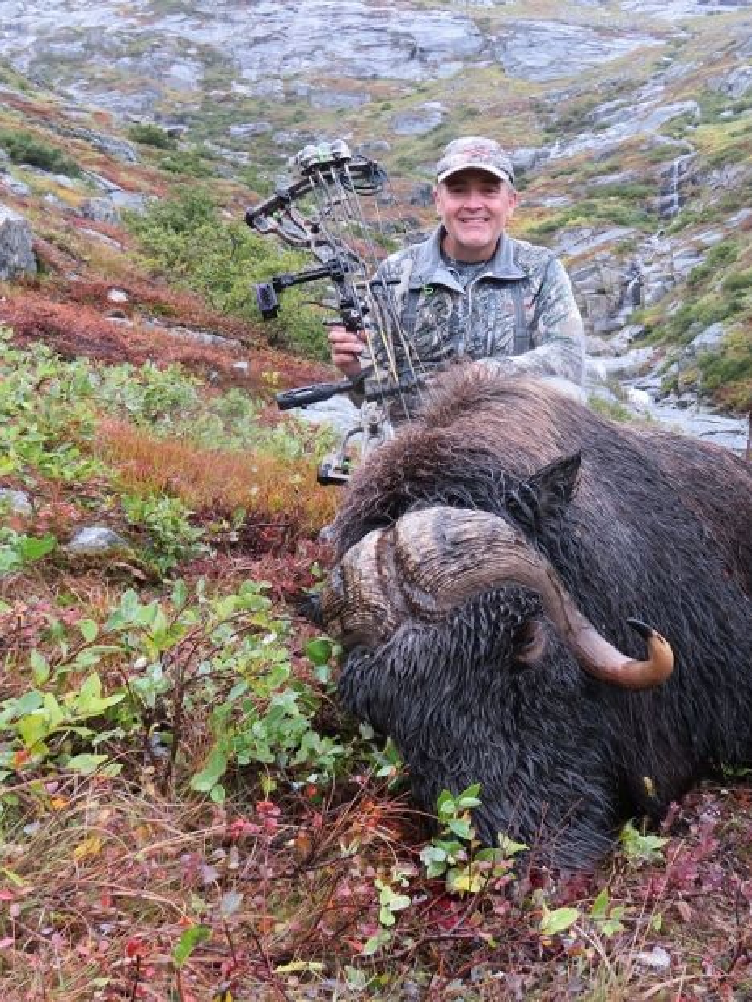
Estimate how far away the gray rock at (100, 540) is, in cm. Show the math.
Edge pixels: (66, 543), (127, 543)
Physical size ≈ 29.4 cm
Apparent size = 127 - 66 = 61 px
Focal length ≈ 870 px
Depth = focal length × physical size / apparent size = 870 × 29.4 / 61 = 419.3 cm
